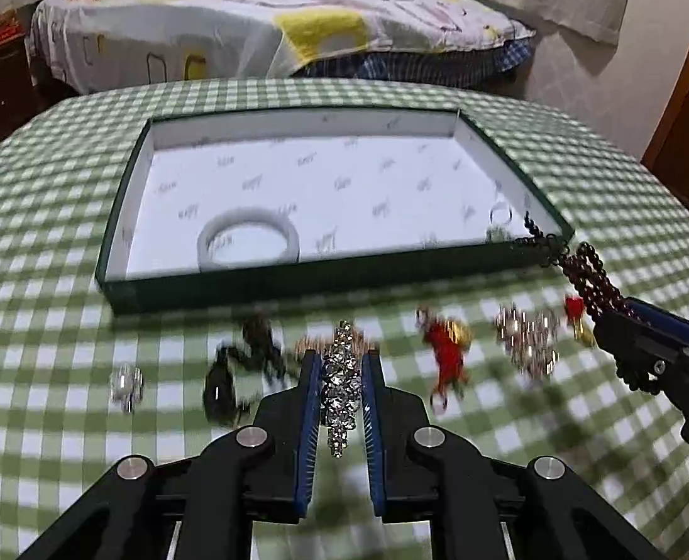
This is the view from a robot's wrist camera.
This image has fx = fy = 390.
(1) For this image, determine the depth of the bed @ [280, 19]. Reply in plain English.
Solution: 517 mm or so.
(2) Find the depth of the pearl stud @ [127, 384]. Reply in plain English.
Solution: 177 mm from the camera.
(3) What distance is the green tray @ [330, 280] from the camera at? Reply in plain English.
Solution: The depth is 229 mm.
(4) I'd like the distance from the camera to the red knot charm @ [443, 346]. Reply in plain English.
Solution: About 213 mm from the camera.
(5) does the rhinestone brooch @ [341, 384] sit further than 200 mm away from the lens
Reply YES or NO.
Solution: NO
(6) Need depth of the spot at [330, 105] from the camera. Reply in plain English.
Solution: The depth is 357 mm.
